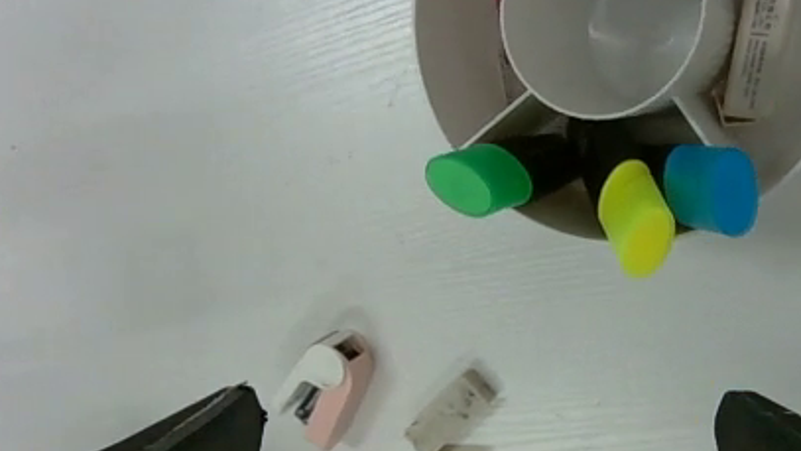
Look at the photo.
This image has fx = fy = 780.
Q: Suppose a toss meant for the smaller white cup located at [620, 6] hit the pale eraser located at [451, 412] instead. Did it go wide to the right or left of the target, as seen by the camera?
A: Left
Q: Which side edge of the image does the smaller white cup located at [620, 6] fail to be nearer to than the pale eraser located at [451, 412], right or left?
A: Left
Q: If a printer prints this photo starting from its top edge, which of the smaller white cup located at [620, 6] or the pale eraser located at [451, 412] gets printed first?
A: The smaller white cup
